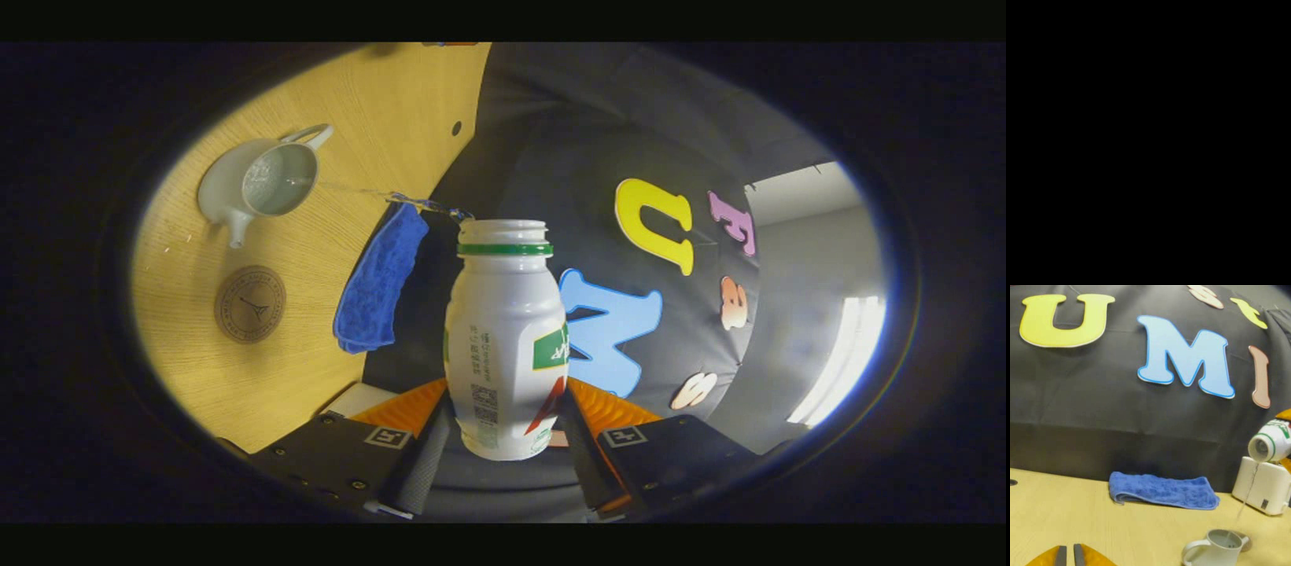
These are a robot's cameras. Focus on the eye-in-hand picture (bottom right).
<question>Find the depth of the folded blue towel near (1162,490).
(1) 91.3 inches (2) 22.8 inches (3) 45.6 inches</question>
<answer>(2)</answer>
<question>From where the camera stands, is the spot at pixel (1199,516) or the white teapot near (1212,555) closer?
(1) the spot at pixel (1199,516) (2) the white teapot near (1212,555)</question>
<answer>(2)</answer>
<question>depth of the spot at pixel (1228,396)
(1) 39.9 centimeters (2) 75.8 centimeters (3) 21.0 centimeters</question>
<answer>(2)</answer>
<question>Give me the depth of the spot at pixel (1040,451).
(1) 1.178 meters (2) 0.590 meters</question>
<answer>(2)</answer>
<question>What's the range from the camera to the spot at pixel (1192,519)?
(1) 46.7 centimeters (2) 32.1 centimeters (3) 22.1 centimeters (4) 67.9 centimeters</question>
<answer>(1)</answer>
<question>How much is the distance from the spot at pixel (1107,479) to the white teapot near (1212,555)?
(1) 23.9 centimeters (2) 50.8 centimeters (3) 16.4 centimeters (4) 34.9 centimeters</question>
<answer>(2)</answer>
